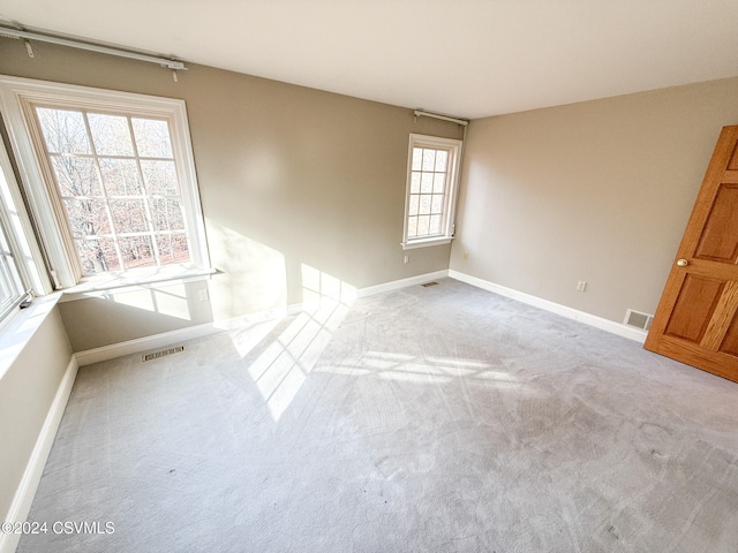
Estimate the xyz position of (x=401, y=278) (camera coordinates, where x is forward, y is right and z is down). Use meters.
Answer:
(4.11, 0.47, 0.02)

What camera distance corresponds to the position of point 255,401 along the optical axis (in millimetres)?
1960

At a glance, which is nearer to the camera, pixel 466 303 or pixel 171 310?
pixel 171 310

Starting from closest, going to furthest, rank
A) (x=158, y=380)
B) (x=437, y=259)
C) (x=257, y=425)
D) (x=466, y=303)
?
1. (x=257, y=425)
2. (x=158, y=380)
3. (x=466, y=303)
4. (x=437, y=259)

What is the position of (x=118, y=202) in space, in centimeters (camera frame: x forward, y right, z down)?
(221, -193, -57)

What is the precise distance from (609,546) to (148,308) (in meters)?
3.24

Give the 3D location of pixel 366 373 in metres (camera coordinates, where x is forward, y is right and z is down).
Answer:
(2.27, -0.02, 0.77)

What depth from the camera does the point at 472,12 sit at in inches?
56.0

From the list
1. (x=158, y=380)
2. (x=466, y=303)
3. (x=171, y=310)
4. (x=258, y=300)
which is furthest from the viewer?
(x=466, y=303)

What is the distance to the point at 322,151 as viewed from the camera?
294 cm

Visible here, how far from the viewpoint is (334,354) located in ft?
8.26

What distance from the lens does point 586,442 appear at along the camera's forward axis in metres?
1.70

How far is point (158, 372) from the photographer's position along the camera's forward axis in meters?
2.22

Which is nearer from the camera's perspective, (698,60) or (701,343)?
(698,60)

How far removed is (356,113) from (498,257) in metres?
2.55

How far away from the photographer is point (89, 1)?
141 cm

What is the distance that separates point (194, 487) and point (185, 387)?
0.85m

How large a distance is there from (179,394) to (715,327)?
13.7 ft

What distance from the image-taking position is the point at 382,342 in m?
2.72

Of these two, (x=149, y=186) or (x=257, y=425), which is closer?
(x=257, y=425)

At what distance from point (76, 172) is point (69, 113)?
38 centimetres

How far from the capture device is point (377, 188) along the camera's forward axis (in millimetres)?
3463

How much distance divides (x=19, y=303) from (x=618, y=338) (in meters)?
4.87
